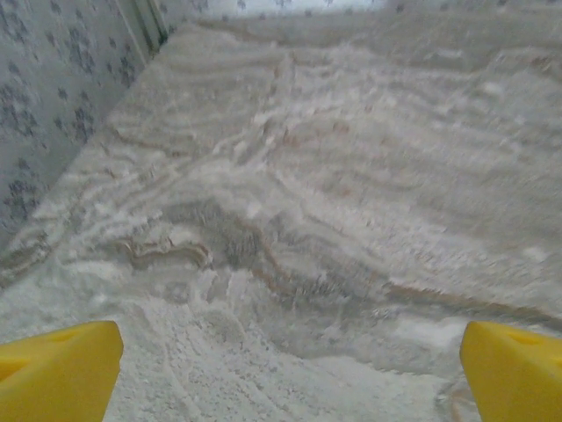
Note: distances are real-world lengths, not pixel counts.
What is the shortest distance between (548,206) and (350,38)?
0.275m

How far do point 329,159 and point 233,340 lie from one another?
152mm

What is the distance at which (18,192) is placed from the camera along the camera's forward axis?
31.4 centimetres

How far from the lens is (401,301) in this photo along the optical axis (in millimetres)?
194

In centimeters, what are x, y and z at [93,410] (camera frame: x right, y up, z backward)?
(-4.6, -4.8, -8.2)

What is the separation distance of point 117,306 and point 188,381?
70 mm

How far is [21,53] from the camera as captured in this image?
314 millimetres

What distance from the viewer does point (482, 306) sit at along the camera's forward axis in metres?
0.186

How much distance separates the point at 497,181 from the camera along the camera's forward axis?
9.35 inches

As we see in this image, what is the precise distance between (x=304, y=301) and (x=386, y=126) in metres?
0.168

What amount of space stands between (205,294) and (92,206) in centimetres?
13.3

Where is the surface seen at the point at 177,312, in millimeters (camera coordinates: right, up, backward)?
(-65, -61, -206)

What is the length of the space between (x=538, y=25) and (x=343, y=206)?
317mm

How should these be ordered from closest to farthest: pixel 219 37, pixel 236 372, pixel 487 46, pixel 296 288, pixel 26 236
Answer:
pixel 236 372, pixel 296 288, pixel 26 236, pixel 487 46, pixel 219 37

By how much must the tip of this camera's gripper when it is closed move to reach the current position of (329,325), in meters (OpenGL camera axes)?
(0.023, -0.028, -0.097)

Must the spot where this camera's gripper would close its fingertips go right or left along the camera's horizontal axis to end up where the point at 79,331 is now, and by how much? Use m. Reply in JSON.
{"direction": "left", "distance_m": 0.050}

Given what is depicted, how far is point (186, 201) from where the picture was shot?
262mm

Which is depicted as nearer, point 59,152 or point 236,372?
point 236,372

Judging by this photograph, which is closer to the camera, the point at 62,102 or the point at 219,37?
the point at 62,102

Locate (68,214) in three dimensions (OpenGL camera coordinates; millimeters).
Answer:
(-171, -2, -270)

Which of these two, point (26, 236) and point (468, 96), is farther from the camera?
point (468, 96)

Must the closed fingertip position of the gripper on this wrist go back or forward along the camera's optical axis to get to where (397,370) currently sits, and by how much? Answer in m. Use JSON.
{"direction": "forward", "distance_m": 0.079}

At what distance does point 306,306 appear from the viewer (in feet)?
0.653

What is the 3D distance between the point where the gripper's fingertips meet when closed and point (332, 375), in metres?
0.097

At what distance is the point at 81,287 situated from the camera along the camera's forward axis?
22.6cm

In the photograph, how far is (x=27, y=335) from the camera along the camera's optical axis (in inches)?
8.23

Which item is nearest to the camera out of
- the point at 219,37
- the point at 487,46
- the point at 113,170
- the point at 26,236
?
the point at 26,236
